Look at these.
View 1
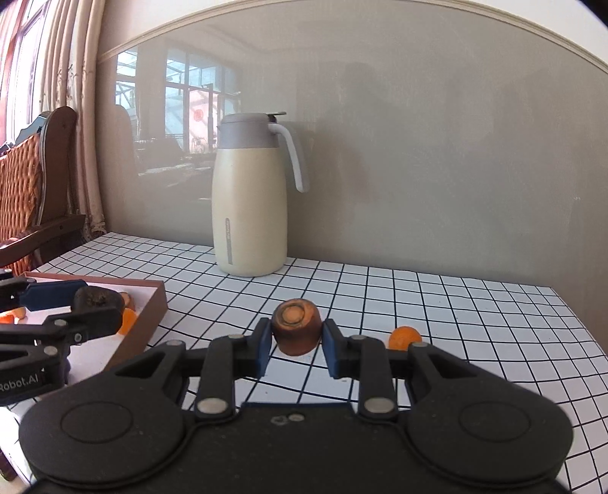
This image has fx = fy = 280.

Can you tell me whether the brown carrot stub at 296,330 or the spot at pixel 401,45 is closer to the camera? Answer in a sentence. The brown carrot stub at 296,330 is nearer.
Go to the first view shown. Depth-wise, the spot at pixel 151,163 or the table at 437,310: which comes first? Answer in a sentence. Pretty sure it's the table at 437,310.
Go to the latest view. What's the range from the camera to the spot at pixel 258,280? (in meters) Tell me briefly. Estimated at 0.473 m.
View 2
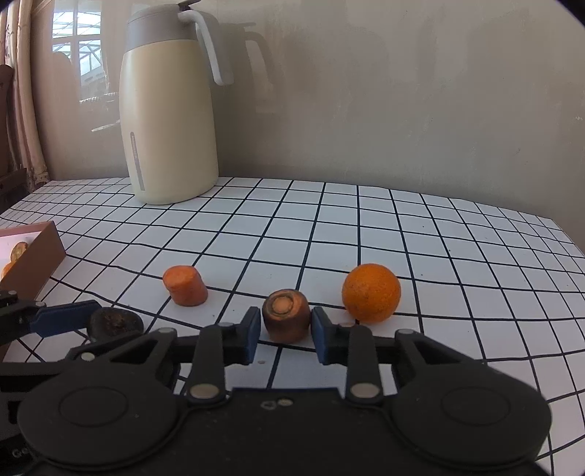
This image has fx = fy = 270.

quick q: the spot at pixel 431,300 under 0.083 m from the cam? No
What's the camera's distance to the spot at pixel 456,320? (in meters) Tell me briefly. 0.170 m or so.
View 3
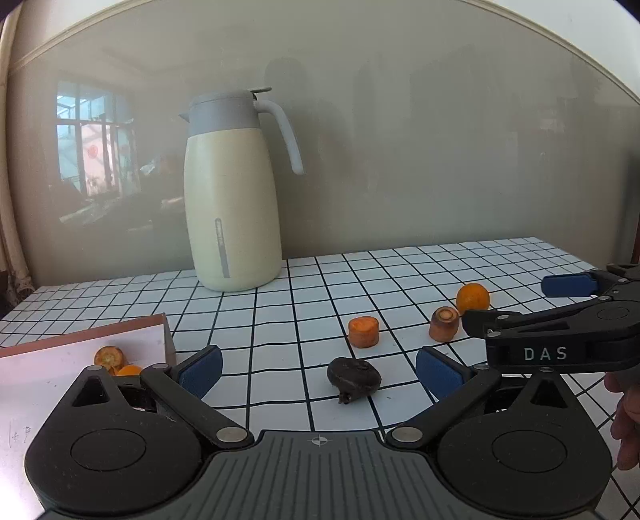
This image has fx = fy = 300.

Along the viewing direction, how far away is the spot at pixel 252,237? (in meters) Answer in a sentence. It's roughly 0.379 m from the lens.
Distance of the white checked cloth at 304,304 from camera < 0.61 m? Yes
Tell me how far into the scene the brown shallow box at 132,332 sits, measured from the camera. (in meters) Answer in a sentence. Its depth is about 0.242 m.
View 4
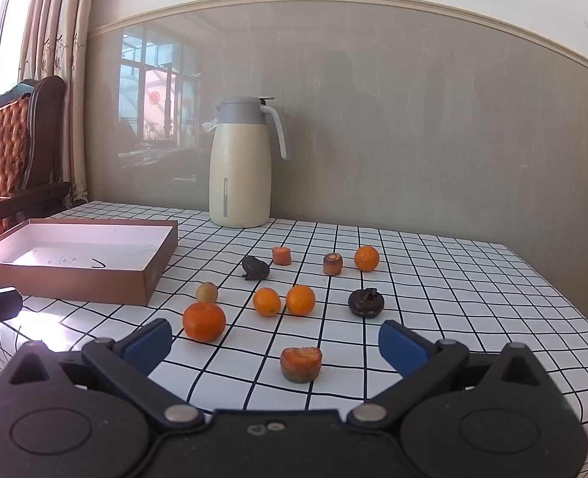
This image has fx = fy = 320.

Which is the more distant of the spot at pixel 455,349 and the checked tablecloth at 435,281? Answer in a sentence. The checked tablecloth at 435,281 lies farther out.
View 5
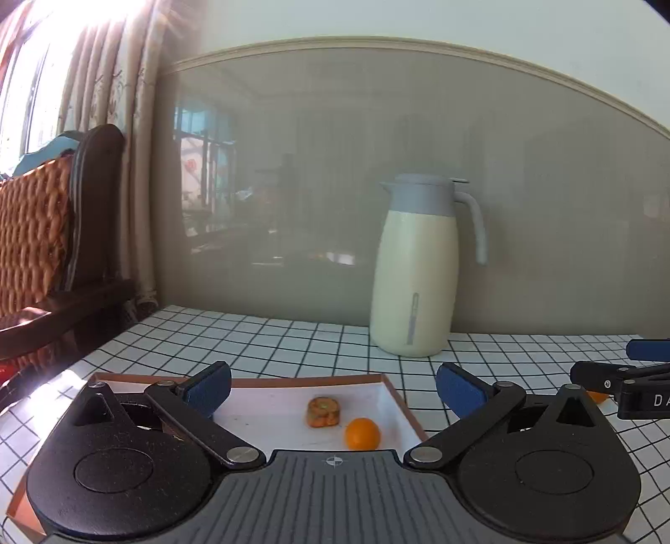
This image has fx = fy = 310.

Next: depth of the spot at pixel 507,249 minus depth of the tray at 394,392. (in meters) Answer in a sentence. It's 0.229 m farther away.
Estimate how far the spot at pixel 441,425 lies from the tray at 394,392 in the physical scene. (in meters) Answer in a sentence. My estimate is 0.073 m.
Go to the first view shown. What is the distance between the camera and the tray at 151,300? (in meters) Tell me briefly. Around 0.324 m.
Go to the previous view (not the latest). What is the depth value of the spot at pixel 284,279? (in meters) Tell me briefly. Estimated at 0.452 m.
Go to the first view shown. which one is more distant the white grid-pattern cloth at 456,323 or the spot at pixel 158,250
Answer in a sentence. The spot at pixel 158,250, it's more distant.
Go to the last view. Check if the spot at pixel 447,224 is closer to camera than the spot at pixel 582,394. No
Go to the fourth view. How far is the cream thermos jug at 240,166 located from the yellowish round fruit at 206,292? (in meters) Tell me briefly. Around 0.333 m, point to point.
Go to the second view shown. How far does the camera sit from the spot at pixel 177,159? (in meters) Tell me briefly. Somewhere near 0.308 m.
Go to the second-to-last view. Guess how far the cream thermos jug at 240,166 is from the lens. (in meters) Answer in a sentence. That's 0.618 m.
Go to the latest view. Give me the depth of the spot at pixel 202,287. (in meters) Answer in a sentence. Its depth is about 0.631 m.
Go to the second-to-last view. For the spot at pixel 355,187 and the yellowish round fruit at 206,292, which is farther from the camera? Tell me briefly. Farther: the spot at pixel 355,187
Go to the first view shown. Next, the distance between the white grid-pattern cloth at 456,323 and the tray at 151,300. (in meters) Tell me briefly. Estimated: 0.415 m.
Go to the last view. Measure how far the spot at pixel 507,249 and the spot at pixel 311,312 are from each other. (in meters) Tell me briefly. About 0.402 m, straight-line.
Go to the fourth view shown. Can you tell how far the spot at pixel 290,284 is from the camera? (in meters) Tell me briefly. 0.437 m or so.
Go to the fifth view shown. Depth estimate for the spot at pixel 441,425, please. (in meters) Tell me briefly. 0.311 m from the camera.
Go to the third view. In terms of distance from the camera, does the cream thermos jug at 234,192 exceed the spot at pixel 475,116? No
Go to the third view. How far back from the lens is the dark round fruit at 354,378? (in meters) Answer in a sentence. It's 0.208 m away.
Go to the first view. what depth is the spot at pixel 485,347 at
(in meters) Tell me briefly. 0.302 m, roughly.
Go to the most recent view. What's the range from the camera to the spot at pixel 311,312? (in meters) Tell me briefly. Maybe 0.613 m.
